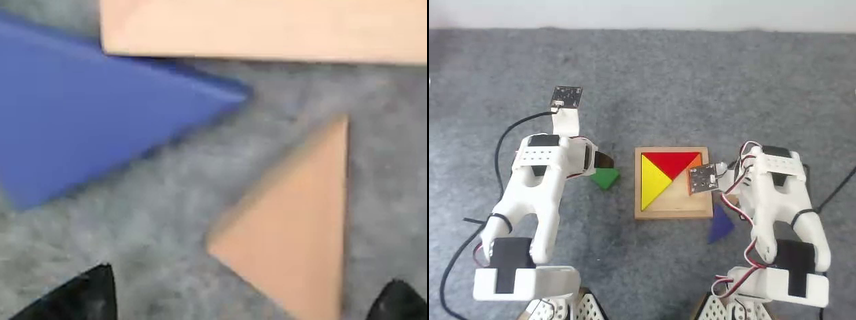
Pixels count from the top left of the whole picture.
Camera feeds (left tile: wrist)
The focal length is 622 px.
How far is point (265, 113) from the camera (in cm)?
11.8
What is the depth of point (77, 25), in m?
0.112
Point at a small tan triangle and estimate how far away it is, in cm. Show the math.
Position in the image: (296, 230)
Edges: (214, 226), (345, 232)
Apparent span = sqrt((345 - 214)^2 + (232 - 226)^2) = 131 px
Actual span: about 2.6 cm
Depth = focal length * actual span / apparent span = 622 * 2.6 / 131 = 12.3 cm
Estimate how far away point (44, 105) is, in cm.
11.1
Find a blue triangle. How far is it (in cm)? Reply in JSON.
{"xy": [40, 114], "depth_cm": 11.2}
